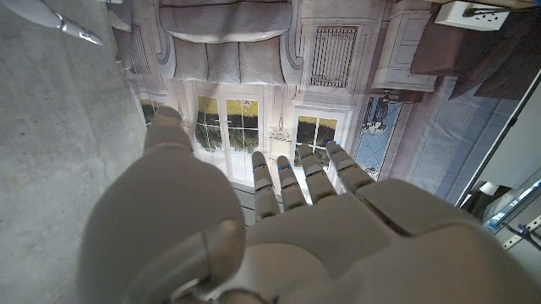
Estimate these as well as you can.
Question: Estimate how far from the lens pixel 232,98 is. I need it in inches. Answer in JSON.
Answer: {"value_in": 34.0}

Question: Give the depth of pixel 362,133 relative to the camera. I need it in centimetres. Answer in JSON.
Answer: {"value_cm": 80.4}

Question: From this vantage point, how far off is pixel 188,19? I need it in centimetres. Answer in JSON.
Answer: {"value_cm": 79.9}

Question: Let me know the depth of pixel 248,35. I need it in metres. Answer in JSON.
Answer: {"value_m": 0.731}

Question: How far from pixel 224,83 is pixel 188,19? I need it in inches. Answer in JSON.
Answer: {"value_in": 10.9}

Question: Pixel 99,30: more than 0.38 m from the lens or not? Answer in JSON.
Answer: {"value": true}

